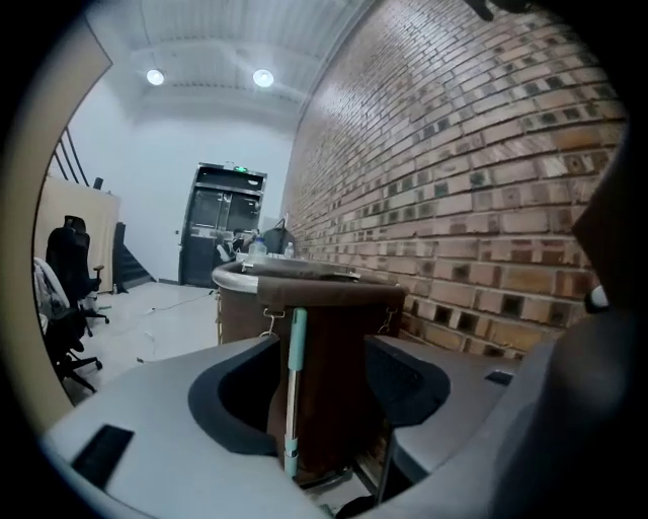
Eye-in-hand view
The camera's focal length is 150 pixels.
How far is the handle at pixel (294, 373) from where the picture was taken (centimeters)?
19.9
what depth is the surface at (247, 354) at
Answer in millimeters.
68
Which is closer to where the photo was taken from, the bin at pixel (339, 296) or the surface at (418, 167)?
bin at pixel (339, 296)
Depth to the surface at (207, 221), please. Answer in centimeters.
300.4
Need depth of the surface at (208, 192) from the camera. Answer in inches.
114.4
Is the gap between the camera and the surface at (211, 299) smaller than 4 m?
yes
